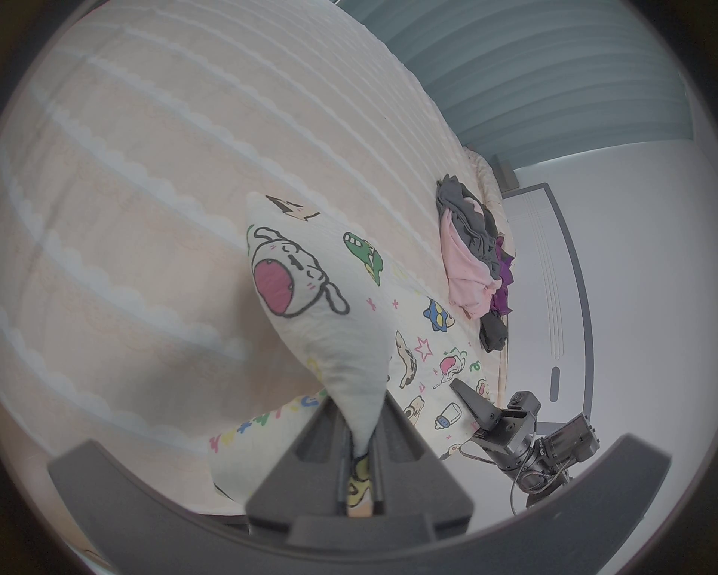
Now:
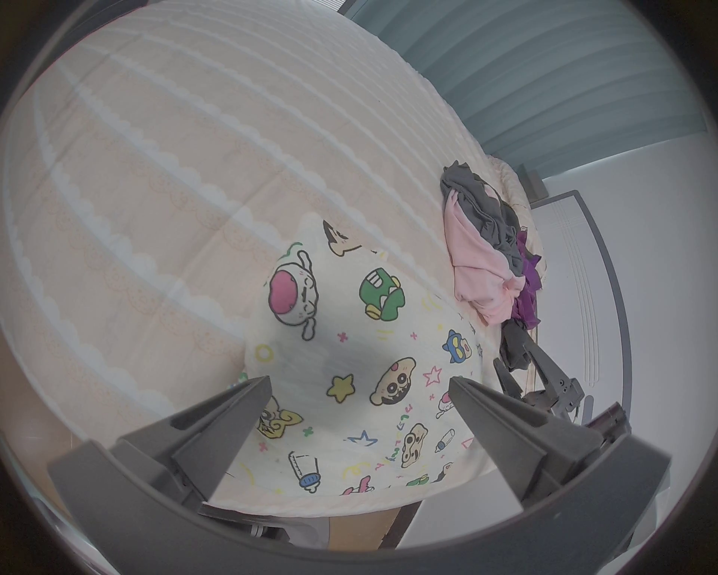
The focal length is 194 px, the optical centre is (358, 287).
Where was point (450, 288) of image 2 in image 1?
[445, 296]
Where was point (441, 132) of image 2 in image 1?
[430, 138]
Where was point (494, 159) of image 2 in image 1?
[470, 152]
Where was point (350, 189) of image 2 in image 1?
[381, 232]
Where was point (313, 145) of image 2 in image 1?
[349, 189]
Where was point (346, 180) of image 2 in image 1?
[377, 222]
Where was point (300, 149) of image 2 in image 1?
[340, 196]
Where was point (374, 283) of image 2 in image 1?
moved
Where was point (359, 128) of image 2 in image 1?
[376, 159]
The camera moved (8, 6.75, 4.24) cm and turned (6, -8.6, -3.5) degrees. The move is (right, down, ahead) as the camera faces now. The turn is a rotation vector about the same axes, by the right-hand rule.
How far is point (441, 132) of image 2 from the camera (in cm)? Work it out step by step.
Same point in image 1: (430, 138)
Lens distortion: too large to triangulate
Depth: about 45.8 cm
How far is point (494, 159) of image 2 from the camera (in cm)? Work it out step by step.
Same point in image 1: (470, 152)
Lens distortion: too large to triangulate
Depth: about 88.8 cm
